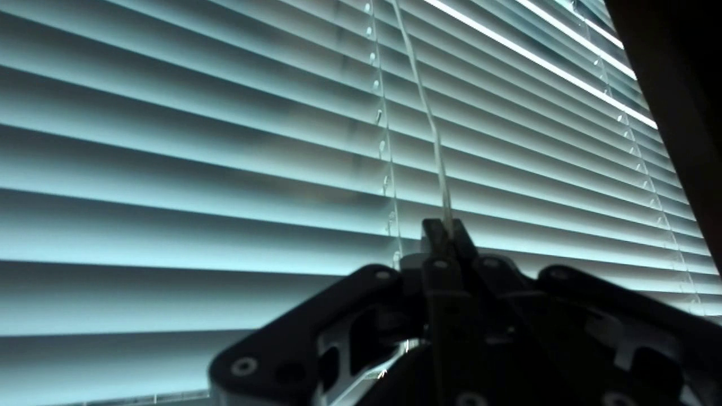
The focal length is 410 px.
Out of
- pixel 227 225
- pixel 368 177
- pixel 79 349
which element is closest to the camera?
pixel 79 349

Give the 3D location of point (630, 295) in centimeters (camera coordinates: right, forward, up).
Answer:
(7.0, 10.9, -2.4)

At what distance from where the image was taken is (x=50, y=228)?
0.474 feet

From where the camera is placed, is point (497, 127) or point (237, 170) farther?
point (497, 127)

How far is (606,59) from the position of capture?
531mm

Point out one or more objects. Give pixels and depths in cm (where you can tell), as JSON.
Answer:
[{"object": "ladder string", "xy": [391, 164]}, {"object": "slats", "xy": [170, 243], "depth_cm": 16.6}]

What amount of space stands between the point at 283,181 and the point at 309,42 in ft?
0.308

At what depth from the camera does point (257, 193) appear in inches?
7.67

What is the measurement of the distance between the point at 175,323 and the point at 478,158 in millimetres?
227

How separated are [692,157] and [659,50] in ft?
0.459

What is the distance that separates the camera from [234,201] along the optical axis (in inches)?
7.35

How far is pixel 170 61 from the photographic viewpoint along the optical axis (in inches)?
7.48

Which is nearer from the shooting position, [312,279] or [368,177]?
[312,279]

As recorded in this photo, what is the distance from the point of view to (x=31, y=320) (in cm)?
13.5

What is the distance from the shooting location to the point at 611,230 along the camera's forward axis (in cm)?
38.2

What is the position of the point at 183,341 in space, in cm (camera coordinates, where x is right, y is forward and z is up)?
(-6.9, 15.8, -5.2)

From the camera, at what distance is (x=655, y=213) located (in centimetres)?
45.1

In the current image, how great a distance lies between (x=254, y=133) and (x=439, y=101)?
0.151 metres
